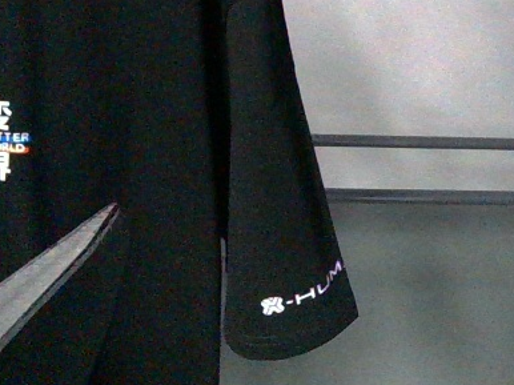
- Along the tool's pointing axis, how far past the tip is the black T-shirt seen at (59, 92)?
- 199mm.
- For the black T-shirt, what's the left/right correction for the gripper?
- 144mm to the left.
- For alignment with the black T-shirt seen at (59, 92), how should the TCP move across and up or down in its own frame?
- 144mm to the left; 70mm down.
